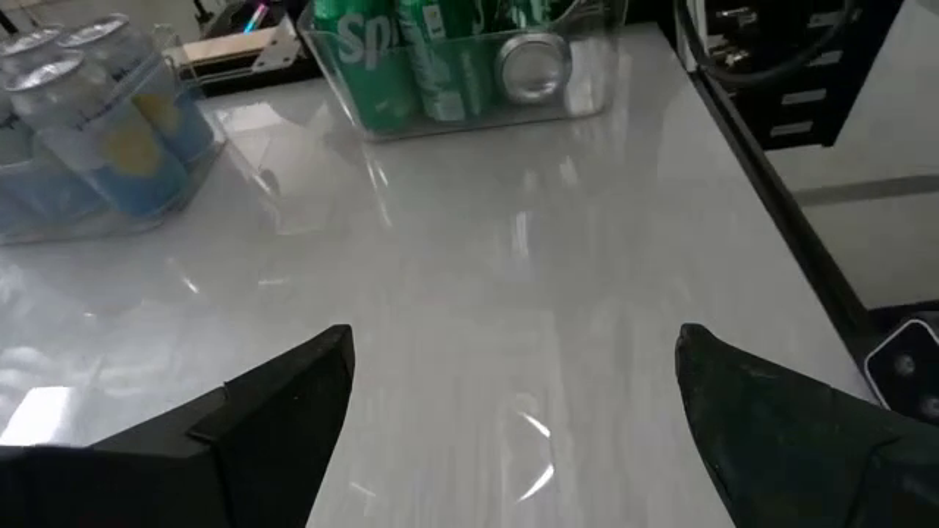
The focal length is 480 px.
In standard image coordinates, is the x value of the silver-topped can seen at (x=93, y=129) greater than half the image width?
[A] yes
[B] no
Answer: B
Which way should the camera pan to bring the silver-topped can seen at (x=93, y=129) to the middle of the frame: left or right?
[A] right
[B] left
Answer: B
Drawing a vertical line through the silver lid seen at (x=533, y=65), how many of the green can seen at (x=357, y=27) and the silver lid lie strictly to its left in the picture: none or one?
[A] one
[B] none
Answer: A
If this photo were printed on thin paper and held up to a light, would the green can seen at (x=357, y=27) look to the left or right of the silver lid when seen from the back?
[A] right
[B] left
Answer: A
